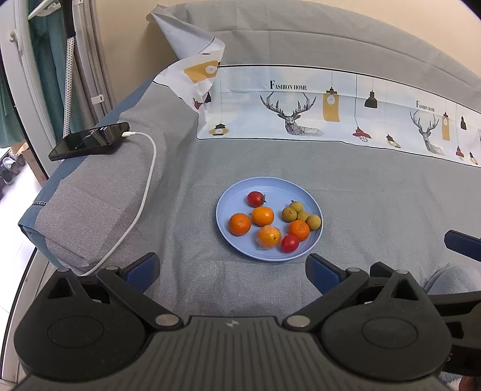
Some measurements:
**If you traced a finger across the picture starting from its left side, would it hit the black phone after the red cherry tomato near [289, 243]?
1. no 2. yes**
1

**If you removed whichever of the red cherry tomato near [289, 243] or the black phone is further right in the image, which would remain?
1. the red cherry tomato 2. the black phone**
2

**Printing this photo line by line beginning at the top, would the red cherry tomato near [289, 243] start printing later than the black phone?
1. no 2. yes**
2

